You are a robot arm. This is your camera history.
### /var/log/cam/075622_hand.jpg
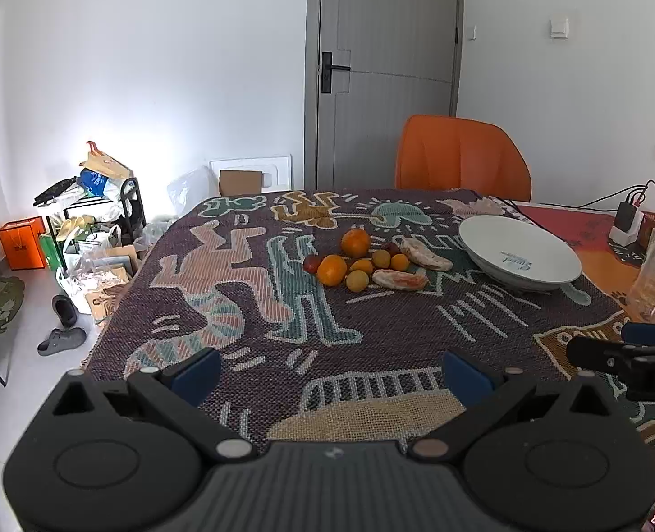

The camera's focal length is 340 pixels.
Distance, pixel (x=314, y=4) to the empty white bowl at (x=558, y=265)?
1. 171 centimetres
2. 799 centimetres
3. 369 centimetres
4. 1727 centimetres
1.
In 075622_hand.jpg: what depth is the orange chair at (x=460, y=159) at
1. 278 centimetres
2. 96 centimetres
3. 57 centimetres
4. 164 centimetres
2.
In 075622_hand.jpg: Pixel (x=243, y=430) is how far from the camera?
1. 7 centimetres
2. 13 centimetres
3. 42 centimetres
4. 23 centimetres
4.
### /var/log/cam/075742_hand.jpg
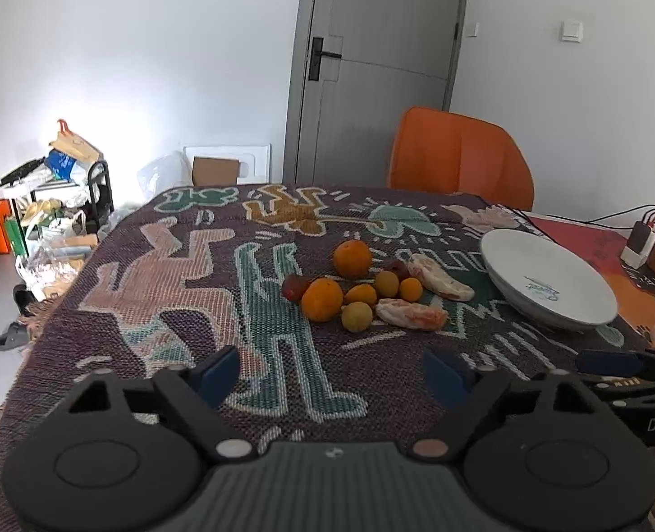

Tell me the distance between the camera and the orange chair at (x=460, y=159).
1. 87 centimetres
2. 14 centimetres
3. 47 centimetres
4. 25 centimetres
1.
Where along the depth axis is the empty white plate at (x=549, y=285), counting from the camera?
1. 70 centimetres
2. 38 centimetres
2.
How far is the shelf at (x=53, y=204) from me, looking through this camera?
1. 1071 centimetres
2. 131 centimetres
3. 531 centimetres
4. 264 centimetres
2.
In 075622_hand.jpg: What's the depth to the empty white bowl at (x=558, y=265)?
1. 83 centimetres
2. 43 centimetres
2.
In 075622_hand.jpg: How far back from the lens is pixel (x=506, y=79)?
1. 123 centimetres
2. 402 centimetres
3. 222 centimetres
1.
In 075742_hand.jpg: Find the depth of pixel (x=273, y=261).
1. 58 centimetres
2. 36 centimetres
2.
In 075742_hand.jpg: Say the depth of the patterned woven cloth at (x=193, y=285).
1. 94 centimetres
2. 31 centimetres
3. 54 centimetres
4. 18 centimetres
2.
